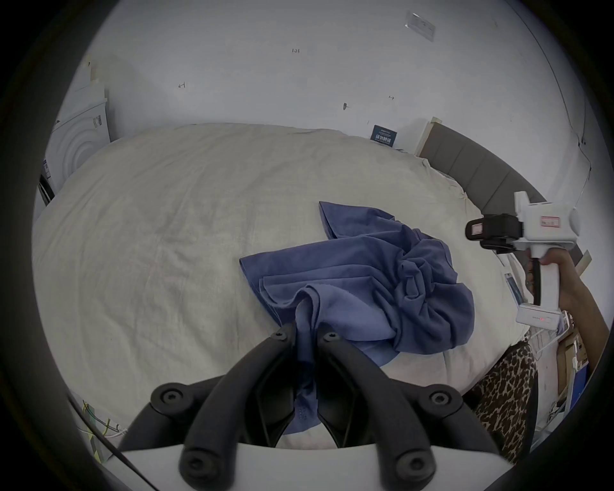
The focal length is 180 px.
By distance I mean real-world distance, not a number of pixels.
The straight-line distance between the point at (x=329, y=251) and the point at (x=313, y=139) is 66 cm.
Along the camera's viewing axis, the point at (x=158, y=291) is 18 cm out.
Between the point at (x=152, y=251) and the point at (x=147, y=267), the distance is 3 cm.
